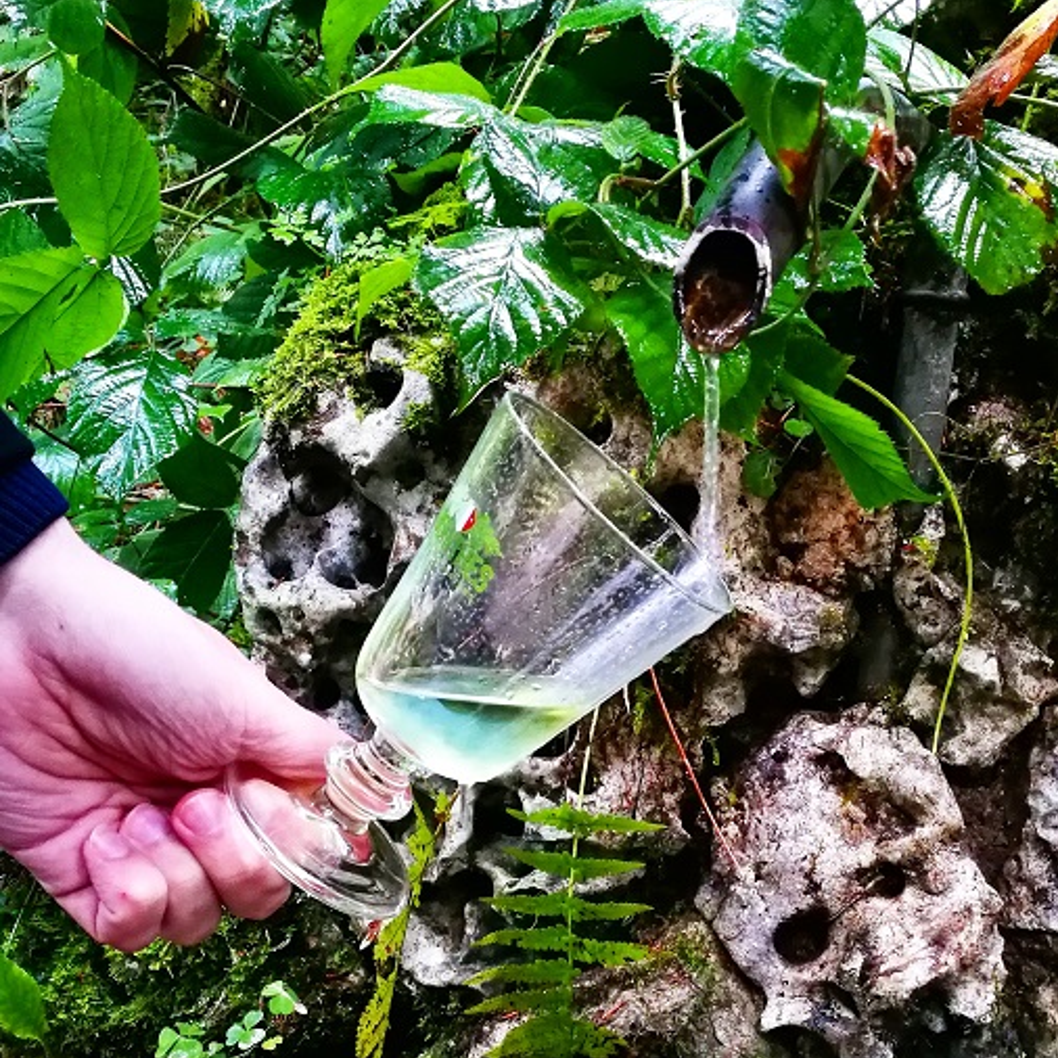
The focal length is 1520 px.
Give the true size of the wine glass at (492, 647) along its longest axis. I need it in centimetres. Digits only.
14.1
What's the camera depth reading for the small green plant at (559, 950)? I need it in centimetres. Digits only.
58.9
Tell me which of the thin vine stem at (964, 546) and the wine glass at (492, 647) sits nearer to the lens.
wine glass
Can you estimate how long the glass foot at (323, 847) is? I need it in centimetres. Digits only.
6.4
